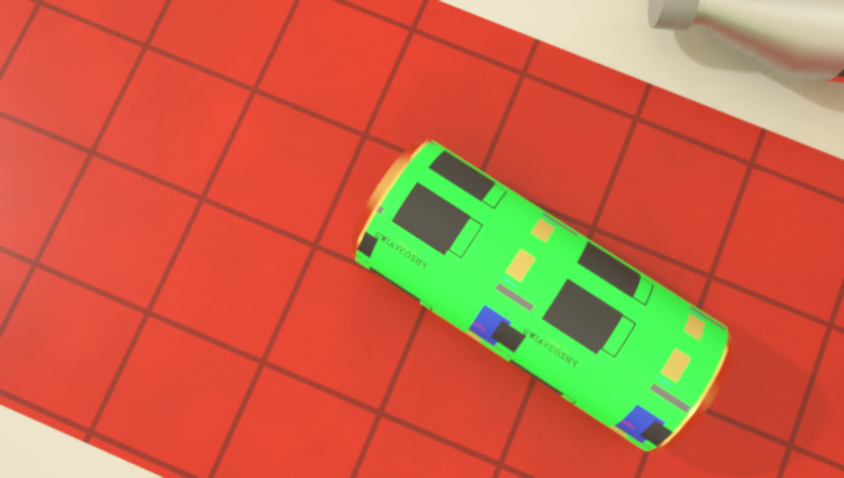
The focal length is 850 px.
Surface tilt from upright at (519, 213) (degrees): 51°
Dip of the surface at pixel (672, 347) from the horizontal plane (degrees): 10°
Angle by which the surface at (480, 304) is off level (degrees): 41°
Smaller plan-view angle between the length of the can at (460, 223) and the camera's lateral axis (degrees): 33°
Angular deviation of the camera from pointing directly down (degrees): 10°
